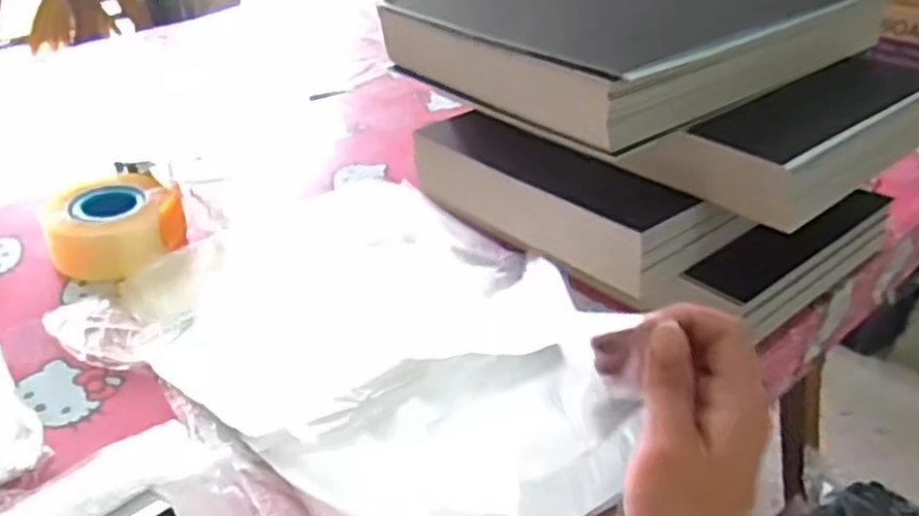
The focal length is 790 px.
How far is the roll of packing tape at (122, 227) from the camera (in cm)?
77.4
